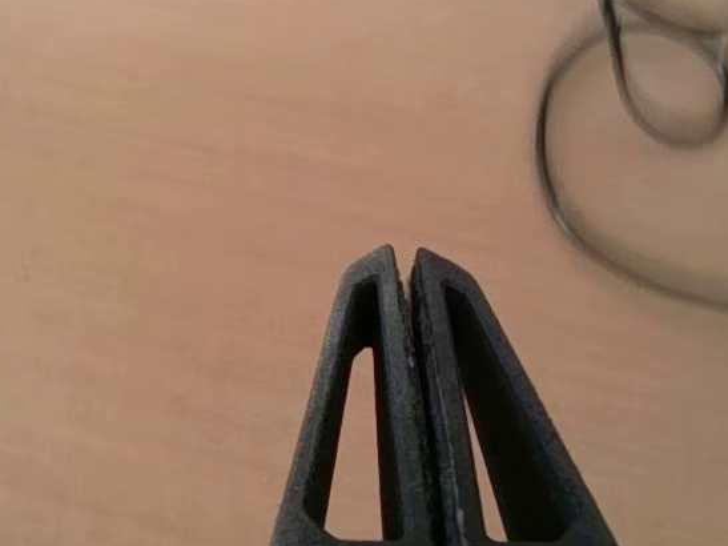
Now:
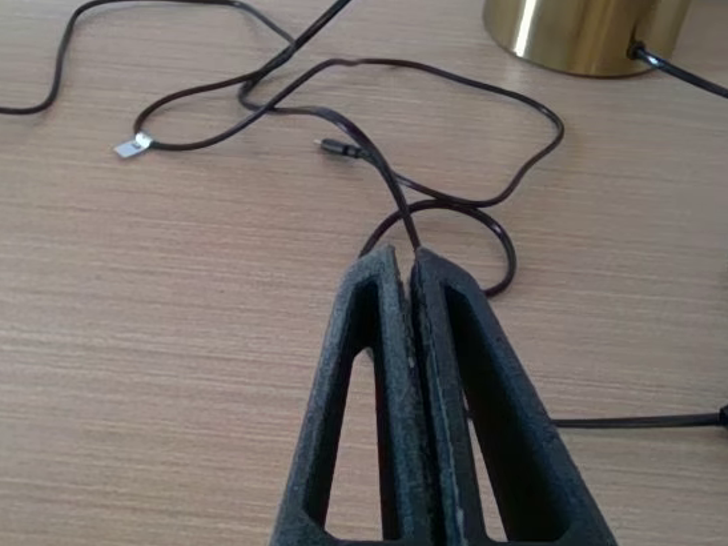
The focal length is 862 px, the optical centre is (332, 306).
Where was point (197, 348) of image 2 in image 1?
[358, 171]
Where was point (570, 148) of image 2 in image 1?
out of view
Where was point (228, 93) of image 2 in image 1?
out of view
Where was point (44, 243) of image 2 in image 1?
[203, 32]
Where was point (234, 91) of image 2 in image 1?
out of view
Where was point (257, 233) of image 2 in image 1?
[437, 43]
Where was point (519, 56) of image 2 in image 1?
out of view
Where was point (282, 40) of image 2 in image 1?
out of view
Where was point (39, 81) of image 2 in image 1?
out of view
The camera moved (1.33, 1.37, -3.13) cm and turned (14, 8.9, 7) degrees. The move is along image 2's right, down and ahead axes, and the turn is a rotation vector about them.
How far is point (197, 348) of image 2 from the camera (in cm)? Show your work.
Same point in image 1: (358, 171)
Lens distortion: small
With the camera's turn undone = (358, 171) rotated by (-14, -8.9, -7) degrees = (220, 389)
Shift in y = 389 - 348 = 41 px
Pixels from centre = 389 - 306 = 83 px
Depth = (focal length × move down - pixels from centre × move ahead) / shift = (862 × 1.37 - 83 × (-3.13)) / 41 = (1180.94 - (-259.79)) / 41 = 1440.73 / 41 = 35.1 cm
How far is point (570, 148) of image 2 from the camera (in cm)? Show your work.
Same point in image 1: out of view, so can't triangulate
Depth by eye ≈ 45.8 cm
